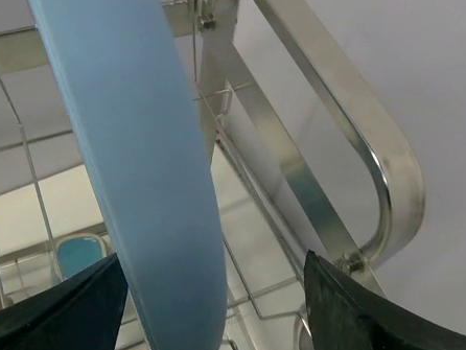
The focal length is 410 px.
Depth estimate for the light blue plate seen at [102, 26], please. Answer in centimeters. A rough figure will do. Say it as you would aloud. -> nine centimetres
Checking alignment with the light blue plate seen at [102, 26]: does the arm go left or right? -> left
